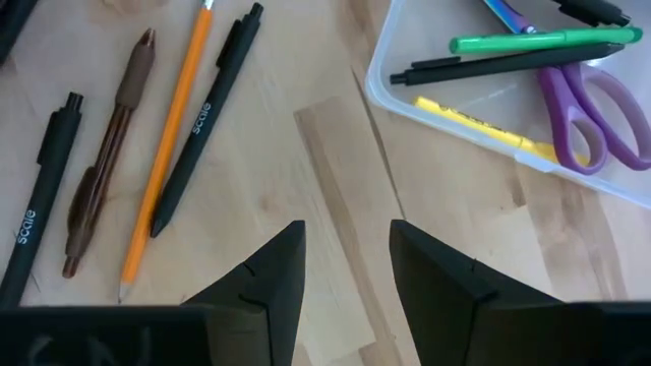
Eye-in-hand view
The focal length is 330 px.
Shove the orange pencil at 204,19 toward the yellow marker at 541,148: does it go left or right in this picture?
Right.
Rotating the picture 90 degrees counterclockwise, which would sit farther right, the orange pencil at 204,19 or the black pen at 66,117?
The black pen.
Listing the green marker at 568,37 and the black pen at 66,117 by position from left to right, someone accidentally reversed the order. Which ended up last, the black pen at 66,117 or the green marker at 568,37?
The black pen.
From the camera's viewpoint, would 'go left of the black pen at 66,117' be a good hint for finding the orange pencil at 204,19?
No.
Suppose the picture is drawn on a screen starting at its top row. Which shows up first, the black pen at 66,117 or the orange pencil at 204,19?
The orange pencil.
Moving the yellow marker at 541,148 away from the photo's centre by pushing: which side is the pusher on, left or right?
Left.
